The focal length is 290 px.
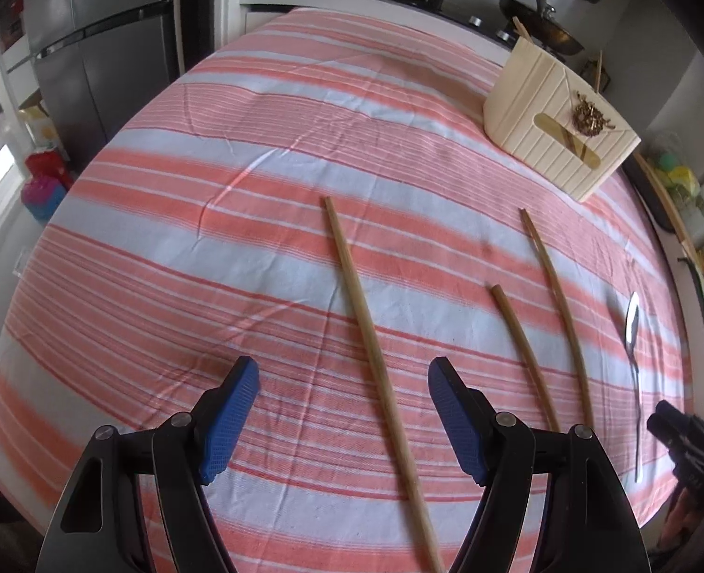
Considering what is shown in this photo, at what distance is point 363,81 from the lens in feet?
0.836

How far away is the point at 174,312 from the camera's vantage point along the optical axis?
0.123 metres

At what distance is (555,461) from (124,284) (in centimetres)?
20.0

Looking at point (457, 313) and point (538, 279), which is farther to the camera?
point (538, 279)

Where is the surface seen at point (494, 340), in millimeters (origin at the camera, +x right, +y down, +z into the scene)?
(84, 32, 155)

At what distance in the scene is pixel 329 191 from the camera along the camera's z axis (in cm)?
17.5

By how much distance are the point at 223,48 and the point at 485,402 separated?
450 mm

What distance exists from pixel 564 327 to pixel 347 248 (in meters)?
0.170

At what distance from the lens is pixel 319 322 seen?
0.138m

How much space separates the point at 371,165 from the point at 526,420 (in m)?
0.197

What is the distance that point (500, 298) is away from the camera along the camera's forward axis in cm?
16.8

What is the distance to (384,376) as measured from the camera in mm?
133

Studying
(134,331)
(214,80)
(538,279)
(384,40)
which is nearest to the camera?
(134,331)

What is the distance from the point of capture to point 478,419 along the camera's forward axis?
0.245ft

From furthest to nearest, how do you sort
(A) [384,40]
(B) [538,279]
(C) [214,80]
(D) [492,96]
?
1. (A) [384,40]
2. (D) [492,96]
3. (C) [214,80]
4. (B) [538,279]

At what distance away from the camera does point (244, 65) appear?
0.778 feet

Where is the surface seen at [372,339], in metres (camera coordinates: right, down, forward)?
(0.010, 0.026, 0.140)

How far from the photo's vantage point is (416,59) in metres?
0.333

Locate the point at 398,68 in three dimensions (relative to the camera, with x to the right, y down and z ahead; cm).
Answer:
(6.3, -28.2, 29.5)

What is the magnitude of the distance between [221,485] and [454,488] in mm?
110

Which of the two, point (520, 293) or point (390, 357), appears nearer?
point (390, 357)

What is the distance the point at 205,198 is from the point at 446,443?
191 millimetres

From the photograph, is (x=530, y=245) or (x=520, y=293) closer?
(x=520, y=293)
